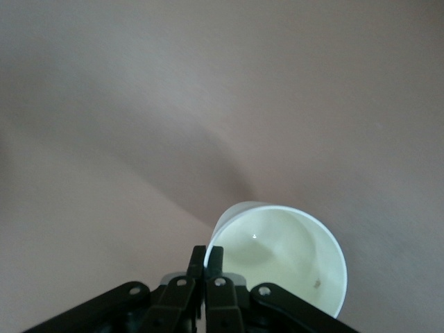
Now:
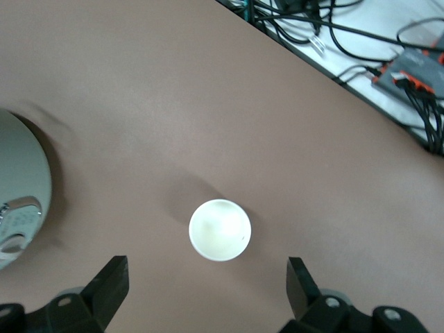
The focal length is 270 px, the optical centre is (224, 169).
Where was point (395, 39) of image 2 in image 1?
out of view
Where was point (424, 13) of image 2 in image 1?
out of view
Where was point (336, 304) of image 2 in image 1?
on the gripper
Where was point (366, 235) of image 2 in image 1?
[434, 247]
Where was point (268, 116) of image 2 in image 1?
[284, 35]
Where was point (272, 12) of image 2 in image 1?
out of view
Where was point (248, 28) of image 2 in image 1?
out of view
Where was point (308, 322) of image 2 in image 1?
on the gripper
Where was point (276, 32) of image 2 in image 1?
out of view
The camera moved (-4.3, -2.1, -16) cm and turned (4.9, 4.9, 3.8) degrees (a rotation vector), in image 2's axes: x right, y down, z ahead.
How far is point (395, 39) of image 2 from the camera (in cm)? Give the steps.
Same point in image 1: out of view, so can't triangulate
Depth by eye ≈ 41.5 cm
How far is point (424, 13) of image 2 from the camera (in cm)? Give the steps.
Same point in image 1: out of view, so can't triangulate
Depth by eye ≈ 41.5 cm
